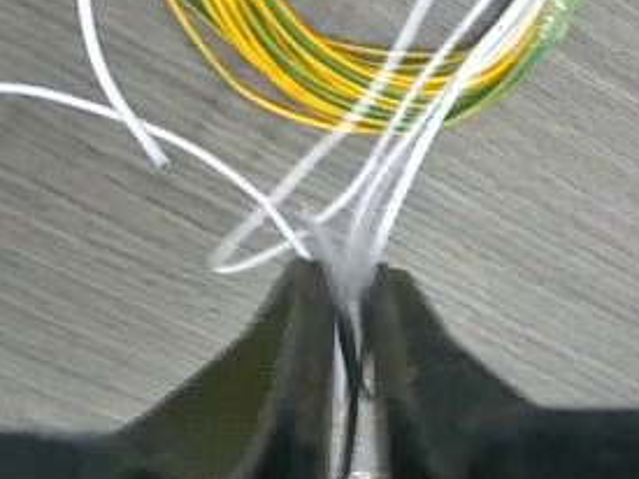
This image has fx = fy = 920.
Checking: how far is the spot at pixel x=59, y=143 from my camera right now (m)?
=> Close to 0.24 meters.
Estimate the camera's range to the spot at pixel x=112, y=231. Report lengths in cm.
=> 24 centimeters from the camera.
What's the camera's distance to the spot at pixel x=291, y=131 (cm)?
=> I'd say 25 centimeters.
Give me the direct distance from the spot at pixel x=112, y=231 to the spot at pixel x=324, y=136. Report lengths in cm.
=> Approximately 6 centimeters.
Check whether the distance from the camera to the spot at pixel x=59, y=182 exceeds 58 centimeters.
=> nope
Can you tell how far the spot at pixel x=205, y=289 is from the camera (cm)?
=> I'd say 25 centimeters.
